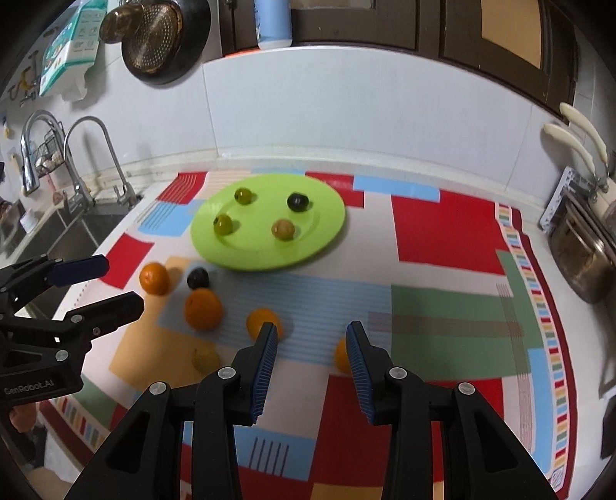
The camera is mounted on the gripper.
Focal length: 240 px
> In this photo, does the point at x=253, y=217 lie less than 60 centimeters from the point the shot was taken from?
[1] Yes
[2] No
1
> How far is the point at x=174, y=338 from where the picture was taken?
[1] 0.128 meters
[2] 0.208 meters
2
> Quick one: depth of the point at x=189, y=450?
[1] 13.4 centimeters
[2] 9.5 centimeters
1
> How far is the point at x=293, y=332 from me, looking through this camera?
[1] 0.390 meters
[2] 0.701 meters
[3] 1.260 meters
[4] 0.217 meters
4
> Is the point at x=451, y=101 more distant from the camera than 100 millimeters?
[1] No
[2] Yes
2
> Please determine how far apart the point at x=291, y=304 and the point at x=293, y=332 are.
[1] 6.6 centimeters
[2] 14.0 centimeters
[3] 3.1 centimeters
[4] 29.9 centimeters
3
